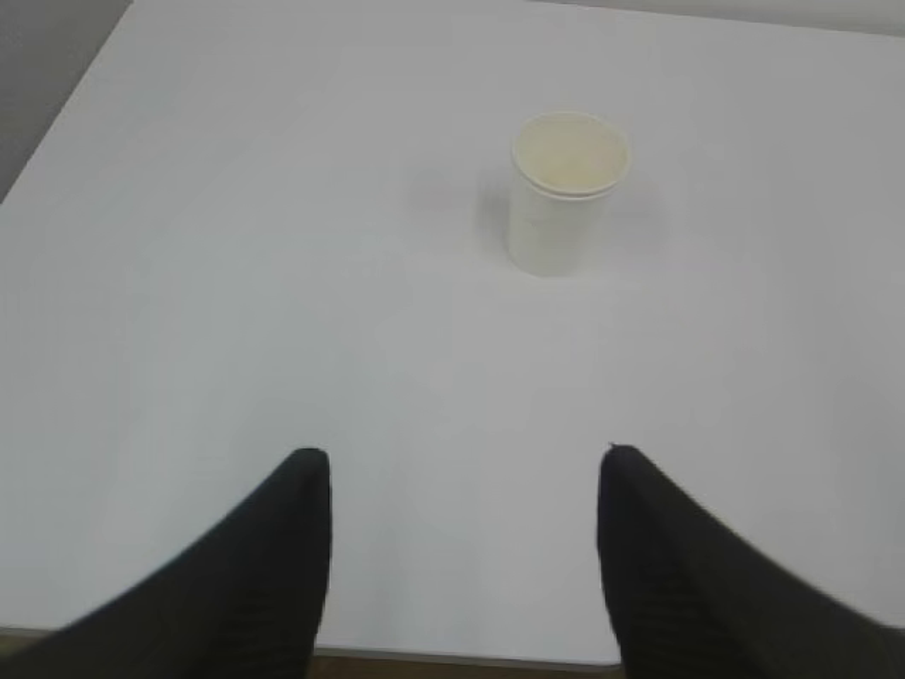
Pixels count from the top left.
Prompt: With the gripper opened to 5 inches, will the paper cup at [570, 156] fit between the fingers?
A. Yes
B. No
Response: A

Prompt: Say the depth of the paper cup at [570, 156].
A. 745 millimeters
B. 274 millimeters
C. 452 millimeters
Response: C

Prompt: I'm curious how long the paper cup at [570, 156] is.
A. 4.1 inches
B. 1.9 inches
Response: A

